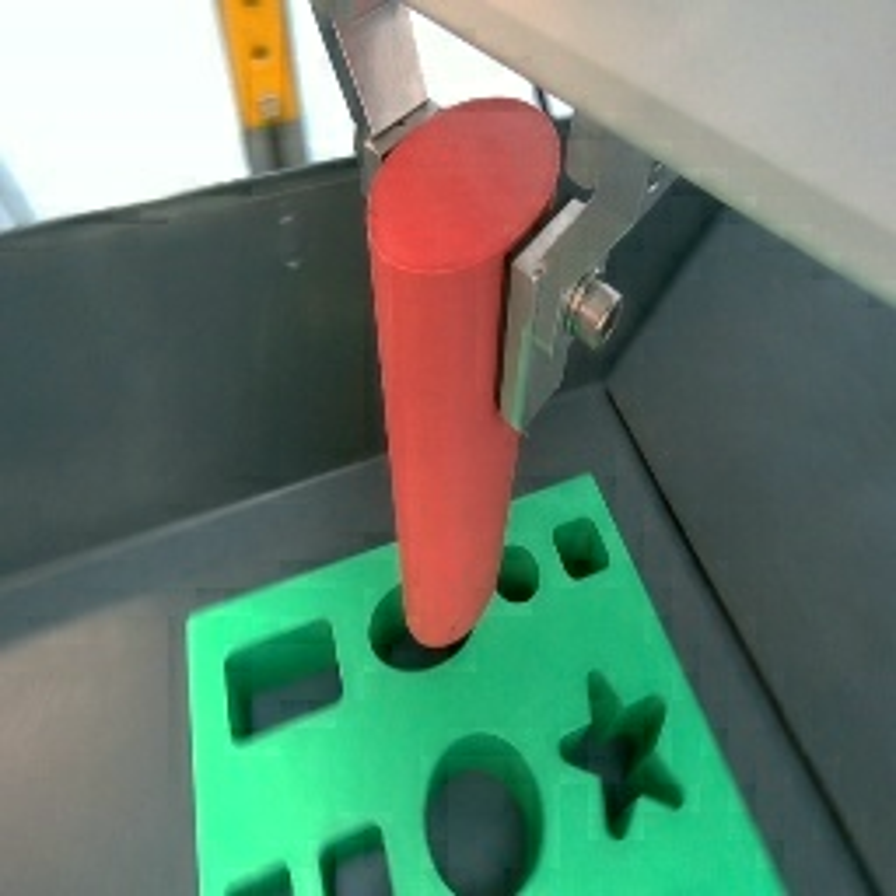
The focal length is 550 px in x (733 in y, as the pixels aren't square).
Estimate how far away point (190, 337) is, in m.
0.300
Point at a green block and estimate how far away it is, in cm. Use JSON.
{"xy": [572, 666], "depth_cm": 26.8}
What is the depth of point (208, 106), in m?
0.456
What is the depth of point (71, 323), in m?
0.273
